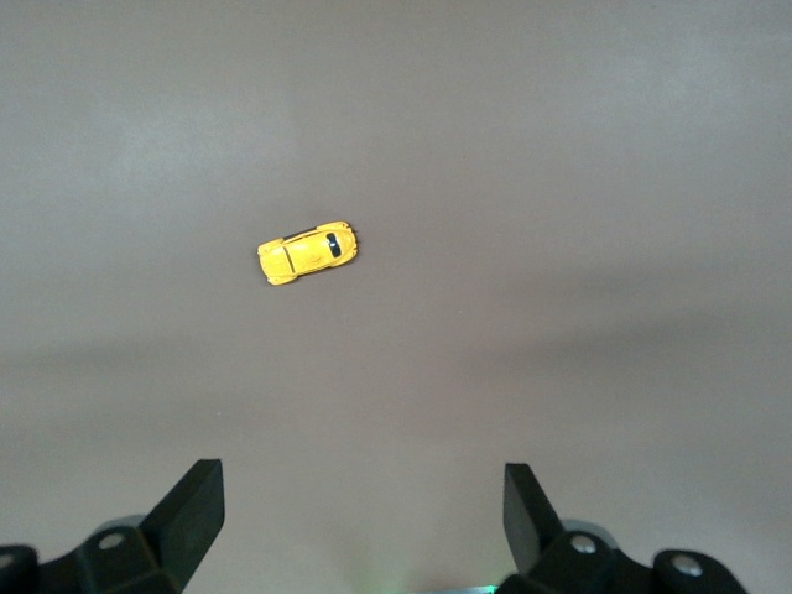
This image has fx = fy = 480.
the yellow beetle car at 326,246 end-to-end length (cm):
10
